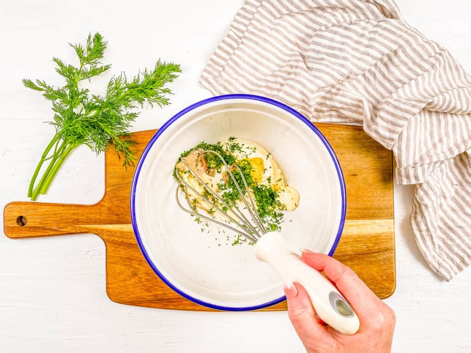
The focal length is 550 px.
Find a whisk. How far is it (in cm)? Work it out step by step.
Position in the image: (268, 244)
Edge pixels: (180, 161), (357, 329)
Apparent size = sqrt((357 - 180)^2 + (329 - 161)^2) = 244 px
Physical size: about 24.6 cm
Distance = focal length * physical size / apparent size = 550 * 24.6 / 244 = 55.5 cm
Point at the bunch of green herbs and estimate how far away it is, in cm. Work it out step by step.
Position in the image: (96, 108)
Edge pixels: (28, 188), (159, 59)
Apparent size = sqrt((159 - 28)^2 + (188 - 59)^2) = 184 px
Physical size: about 23.1 cm
Distance = focal length * physical size / apparent size = 550 * 23.1 / 184 = 69.0 cm
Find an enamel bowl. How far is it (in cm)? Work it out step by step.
Position in the image: (203, 249)
Edge pixels: (160, 277), (309, 122)
Apparent size = sqrt((309 - 160)^2 + (277 - 122)^2) = 215 px
Physical size: about 25.0 cm
Distance = focal length * physical size / apparent size = 550 * 25.0 / 215 = 64.0 cm
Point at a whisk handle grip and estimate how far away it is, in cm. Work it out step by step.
Position in the image: (310, 282)
Edge pixels: (261, 237), (357, 330)
Apparent size = sqrt((357 - 261)^2 + (330 - 237)^2) = 134 px
Physical size: about 12.8 cm
Distance = focal length * physical size / apparent size = 550 * 12.8 / 134 = 52.5 cm
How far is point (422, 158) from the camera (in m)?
0.65
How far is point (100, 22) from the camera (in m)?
0.73
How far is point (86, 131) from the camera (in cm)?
68.0
